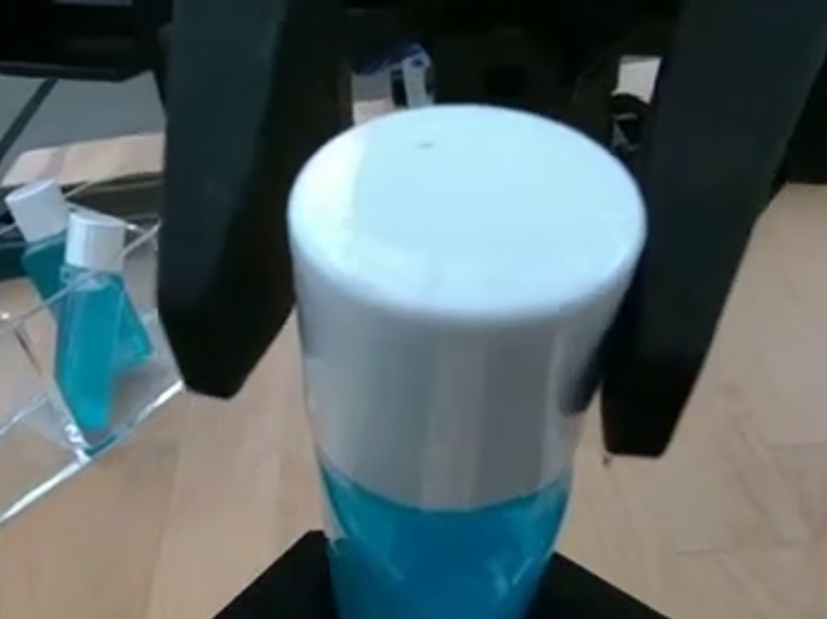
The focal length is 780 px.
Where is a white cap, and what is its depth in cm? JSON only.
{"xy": [464, 211], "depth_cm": 5.5}
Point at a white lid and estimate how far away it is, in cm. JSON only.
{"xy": [99, 233], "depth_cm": 29.6}
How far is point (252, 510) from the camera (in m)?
0.303
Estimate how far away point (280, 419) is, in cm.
33.6
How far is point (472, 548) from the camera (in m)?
0.067
